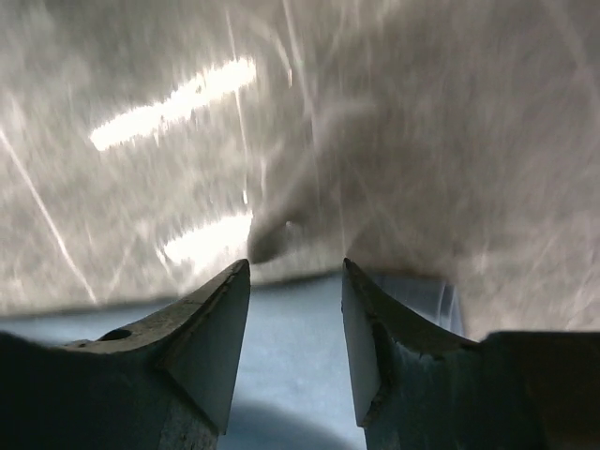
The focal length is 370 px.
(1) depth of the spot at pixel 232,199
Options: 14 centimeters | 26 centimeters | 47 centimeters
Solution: 14 centimeters
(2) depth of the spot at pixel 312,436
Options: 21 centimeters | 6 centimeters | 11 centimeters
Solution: 21 centimeters
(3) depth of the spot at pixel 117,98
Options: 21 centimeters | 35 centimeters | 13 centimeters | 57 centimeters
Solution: 13 centimeters
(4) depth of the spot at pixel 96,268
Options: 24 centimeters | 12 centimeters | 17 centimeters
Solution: 17 centimeters
